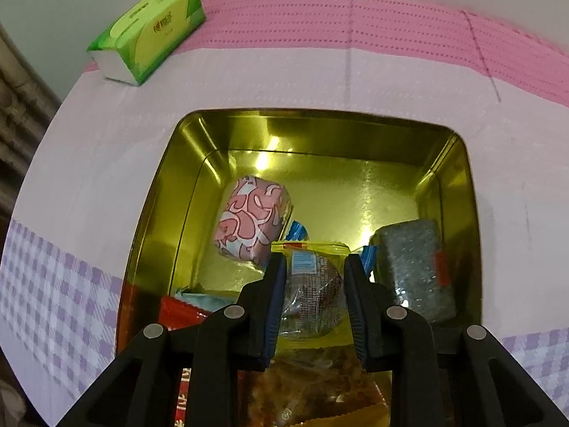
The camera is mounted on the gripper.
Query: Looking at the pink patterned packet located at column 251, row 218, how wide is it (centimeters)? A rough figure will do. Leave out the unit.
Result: 4
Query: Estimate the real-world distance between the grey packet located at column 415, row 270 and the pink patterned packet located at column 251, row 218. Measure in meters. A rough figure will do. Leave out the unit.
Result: 0.09
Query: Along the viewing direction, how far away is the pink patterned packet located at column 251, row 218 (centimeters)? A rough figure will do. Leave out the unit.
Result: 15
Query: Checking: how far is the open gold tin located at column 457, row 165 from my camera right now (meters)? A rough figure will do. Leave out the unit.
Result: 0.14
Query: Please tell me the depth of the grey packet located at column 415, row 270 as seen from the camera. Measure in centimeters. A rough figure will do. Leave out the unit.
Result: 13
